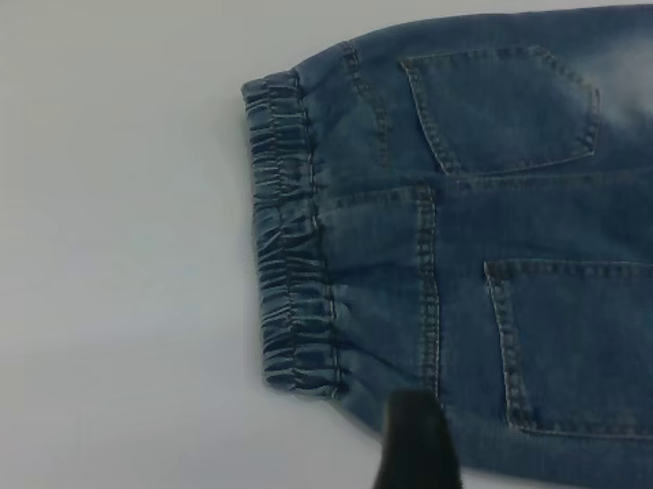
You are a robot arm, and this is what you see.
1. Answer this for the image: the point at <312, 17> closer to the camera than the point at <441, 486>?
1) No
2) Yes
1)
2. Can you tell how far the point at <555, 481> is from the camera?
1) 10.2 cm
2) 21.4 cm
3) 44.7 cm
3)
3. is the point at <66, 63> nearer to camera compared to the point at <6, 401>
1) Yes
2) No
2)
4. Depth reading at the point at <149, 93>?
1) 14.7 cm
2) 30.2 cm
3) 62.1 cm
4) 7.2 cm
3)
5. Can you tell how far the point at <562, 175> is from the camera?
1) 92.9 cm
2) 151.8 cm
3) 247.9 cm
4) 56.9 cm
4)
6. Please determine how far apart the point at <562, 175> and the point at <555, 481> are.
1) 32.2 cm
2) 14.2 cm
3) 48.4 cm
4) 21.4 cm
4)
